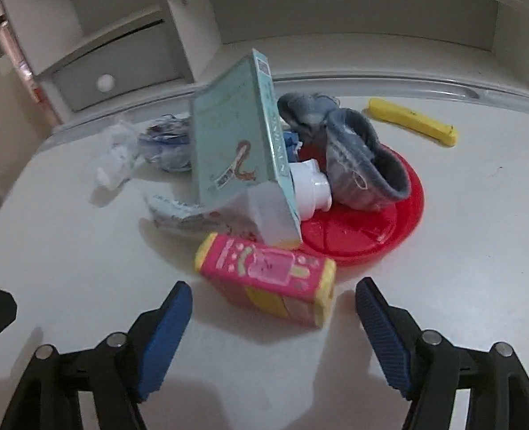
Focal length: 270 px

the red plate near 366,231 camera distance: 13.1 cm
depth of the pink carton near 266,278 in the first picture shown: 9.3 cm
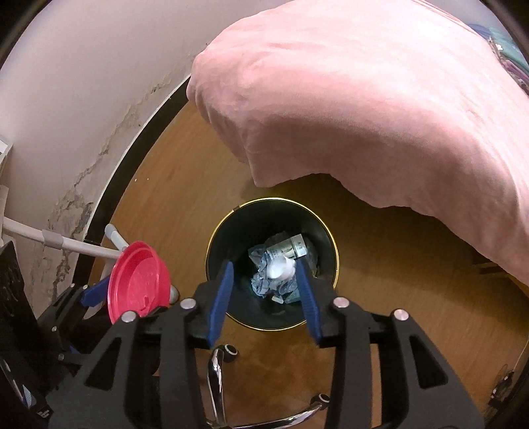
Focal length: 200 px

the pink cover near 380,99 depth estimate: 18.9 cm
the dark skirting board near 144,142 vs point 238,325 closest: point 238,325
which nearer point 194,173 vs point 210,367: point 210,367
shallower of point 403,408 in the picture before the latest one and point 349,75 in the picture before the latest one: point 403,408 in the picture before the latest one
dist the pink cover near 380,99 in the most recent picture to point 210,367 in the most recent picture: 69.3 cm
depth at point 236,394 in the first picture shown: 10.6 cm
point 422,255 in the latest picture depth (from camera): 48.7 cm
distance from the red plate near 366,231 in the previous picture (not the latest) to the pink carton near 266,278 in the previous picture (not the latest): 6.5 cm
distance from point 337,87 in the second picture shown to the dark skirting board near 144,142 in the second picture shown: 94.2 cm
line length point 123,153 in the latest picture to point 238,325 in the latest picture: 88.5 cm
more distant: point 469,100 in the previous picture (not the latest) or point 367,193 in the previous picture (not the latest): point 469,100 in the previous picture (not the latest)
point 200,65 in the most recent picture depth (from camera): 30.7 cm
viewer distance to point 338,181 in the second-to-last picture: 13.2 cm
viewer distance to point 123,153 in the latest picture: 75.5 cm
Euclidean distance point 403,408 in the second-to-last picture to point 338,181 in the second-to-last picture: 11.5 cm
